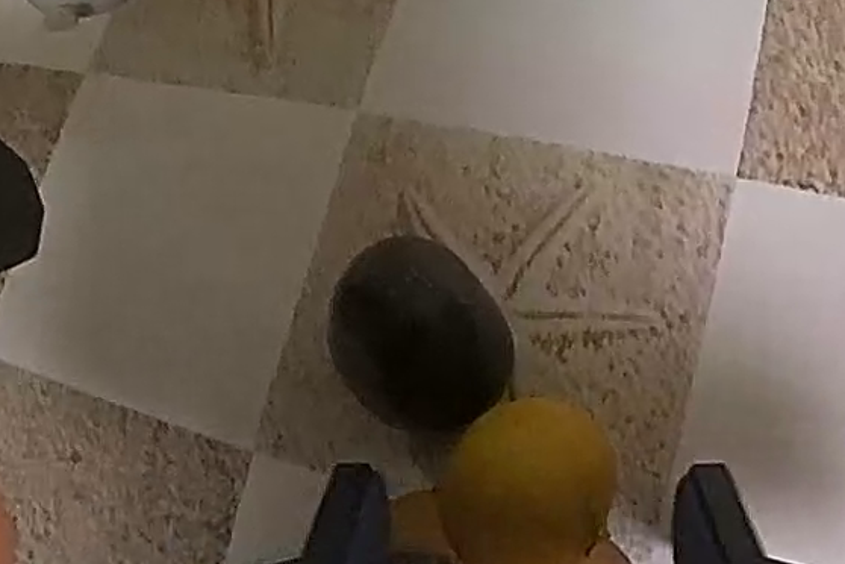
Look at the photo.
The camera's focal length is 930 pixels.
Assuming the small yellow-brown fruit at <527, 485> stays put, should the dark fruit at <417, 329> be carried down or up in the picture to reach it?
=> down
Can you confirm whether the small yellow-brown fruit at <527, 485> is narrower than 1 centimetre? (yes/no)
=> No.
